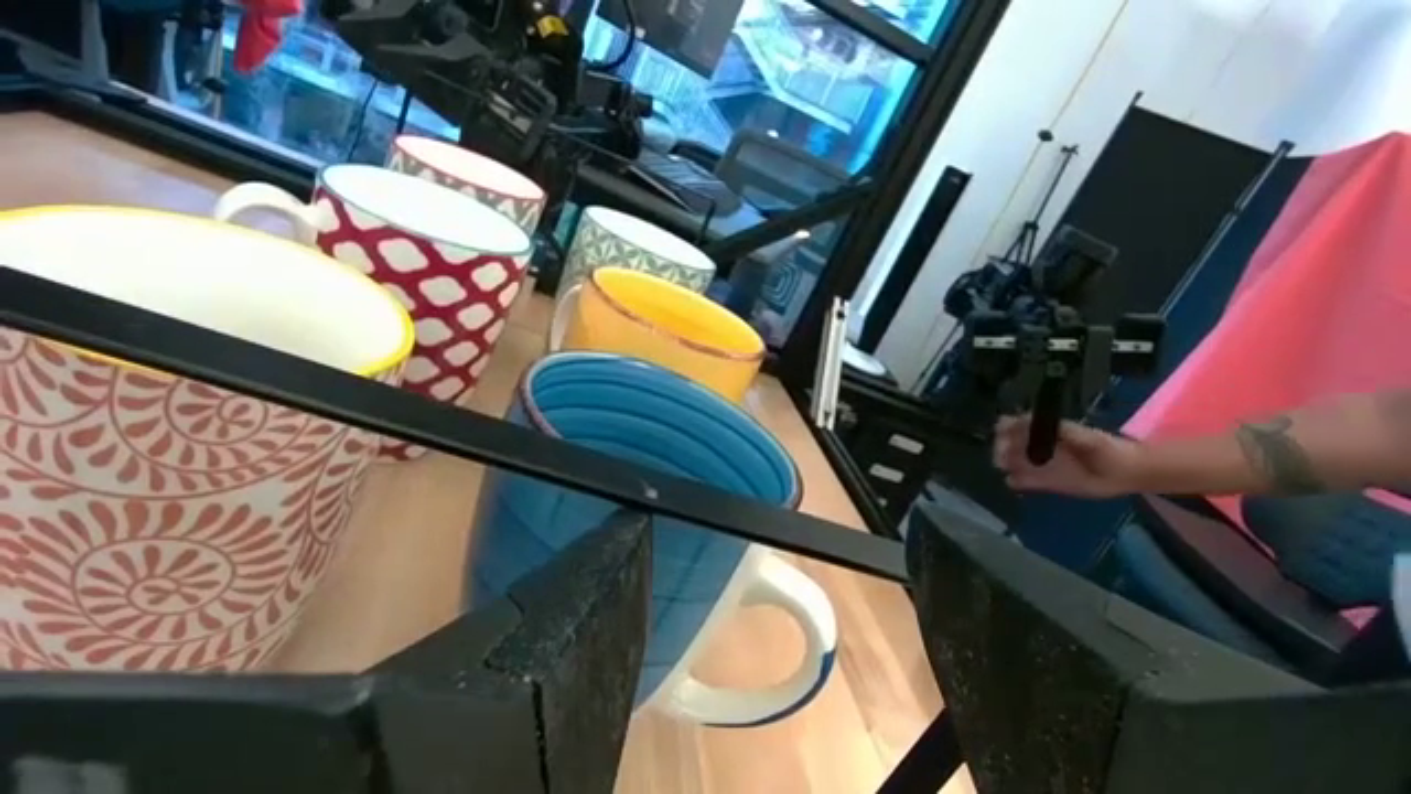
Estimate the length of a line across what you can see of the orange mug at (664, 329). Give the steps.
Actual span ≈ 8.0 cm
Opposite edges: (579, 303), (760, 359)
Apparent span = √((760 − 579)² + (359 − 303)²) = 189 px
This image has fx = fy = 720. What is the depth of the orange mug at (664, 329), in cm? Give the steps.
Distance from the camera = focal length × actual span / apparent span = 720 × 8.0 / 189 = 30.5 cm
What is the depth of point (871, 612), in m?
0.471
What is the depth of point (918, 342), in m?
3.365
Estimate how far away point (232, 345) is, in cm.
9.1
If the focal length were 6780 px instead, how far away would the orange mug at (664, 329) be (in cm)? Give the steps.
Distance from the camera = focal length × actual span / apparent span = 6780 × 8.0 / 189 = 287.0 cm
